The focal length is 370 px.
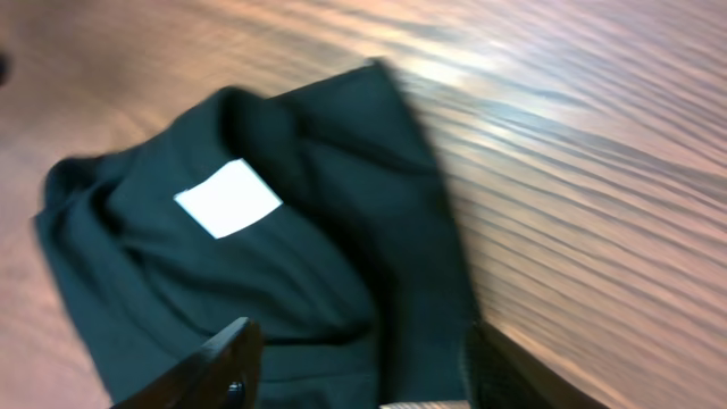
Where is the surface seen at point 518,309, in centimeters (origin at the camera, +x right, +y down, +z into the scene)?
(8.8, 5.9, 20.4)

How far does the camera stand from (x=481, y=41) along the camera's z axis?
186 mm

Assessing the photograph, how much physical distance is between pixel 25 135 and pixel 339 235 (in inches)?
9.48

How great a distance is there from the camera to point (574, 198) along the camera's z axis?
0.19 m

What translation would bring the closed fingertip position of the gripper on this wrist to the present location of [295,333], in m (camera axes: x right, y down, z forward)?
(-0.034, 0.034, 0.100)

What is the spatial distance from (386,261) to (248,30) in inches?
6.10

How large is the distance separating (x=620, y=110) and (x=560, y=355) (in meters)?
0.13

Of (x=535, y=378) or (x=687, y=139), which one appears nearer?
(x=535, y=378)

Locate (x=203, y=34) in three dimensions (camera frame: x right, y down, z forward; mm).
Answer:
(-93, -100, 218)

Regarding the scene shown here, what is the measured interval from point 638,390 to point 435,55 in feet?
0.69

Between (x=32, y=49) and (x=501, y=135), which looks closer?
(x=501, y=135)

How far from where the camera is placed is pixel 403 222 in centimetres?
20.3

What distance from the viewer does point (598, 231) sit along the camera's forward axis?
188 millimetres

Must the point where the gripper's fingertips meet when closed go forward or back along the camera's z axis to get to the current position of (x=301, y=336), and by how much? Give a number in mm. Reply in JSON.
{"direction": "forward", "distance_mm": 100}

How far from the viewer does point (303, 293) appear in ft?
0.63

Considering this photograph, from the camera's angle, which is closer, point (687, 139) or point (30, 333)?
point (687, 139)

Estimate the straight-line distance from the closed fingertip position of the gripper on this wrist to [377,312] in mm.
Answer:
106

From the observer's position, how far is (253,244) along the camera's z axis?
0.638 ft

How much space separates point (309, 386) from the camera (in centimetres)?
20.3

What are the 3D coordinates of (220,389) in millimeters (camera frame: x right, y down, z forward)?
(-27, 36, 71)

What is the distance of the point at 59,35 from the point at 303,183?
0.20 metres

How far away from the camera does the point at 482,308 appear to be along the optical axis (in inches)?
8.19

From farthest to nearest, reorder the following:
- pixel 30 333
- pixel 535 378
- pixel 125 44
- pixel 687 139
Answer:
pixel 30 333 > pixel 125 44 > pixel 687 139 > pixel 535 378

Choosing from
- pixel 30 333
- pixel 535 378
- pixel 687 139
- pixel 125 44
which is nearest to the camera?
pixel 535 378

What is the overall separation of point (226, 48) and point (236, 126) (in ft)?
0.17

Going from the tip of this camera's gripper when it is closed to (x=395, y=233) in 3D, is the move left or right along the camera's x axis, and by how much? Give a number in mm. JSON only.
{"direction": "right", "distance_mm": 20}

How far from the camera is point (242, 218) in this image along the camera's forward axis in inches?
7.52
